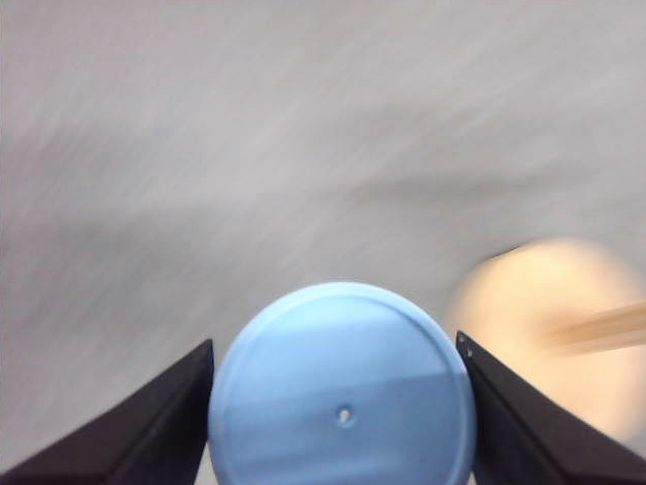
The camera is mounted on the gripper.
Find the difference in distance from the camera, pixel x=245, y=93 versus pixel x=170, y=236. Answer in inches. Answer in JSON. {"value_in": 2.0}
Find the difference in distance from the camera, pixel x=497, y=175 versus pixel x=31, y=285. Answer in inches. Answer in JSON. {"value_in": 3.8}
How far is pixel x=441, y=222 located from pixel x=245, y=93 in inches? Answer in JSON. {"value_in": 7.4}
